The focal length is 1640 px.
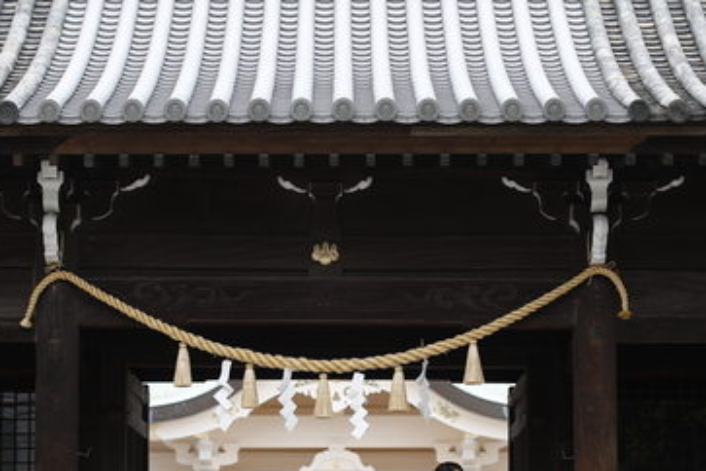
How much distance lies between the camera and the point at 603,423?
1020 centimetres

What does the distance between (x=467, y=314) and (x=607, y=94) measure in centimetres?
164

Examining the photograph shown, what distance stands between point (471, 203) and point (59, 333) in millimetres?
2787

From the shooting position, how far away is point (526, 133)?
9.58 meters

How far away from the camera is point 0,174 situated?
410 inches

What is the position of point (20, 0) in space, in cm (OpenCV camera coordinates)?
(-239, -168, 1184)

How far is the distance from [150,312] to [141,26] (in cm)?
237

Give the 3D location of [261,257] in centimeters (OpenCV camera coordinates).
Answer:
(-59, 15, 1066)

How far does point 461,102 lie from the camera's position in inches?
378

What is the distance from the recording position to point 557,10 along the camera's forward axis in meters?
11.9

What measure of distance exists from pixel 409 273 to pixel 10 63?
2930mm

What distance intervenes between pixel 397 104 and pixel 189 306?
6.69ft

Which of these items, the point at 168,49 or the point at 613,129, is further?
the point at 168,49

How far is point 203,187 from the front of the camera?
10.6 m

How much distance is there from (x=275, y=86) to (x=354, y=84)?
19.7 inches

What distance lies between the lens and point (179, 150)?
9665 mm

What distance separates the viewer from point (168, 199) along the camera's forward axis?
10.7 metres

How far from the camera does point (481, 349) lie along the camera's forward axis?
11.6 metres

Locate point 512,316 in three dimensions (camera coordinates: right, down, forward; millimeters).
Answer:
(1003, 509, 10347)
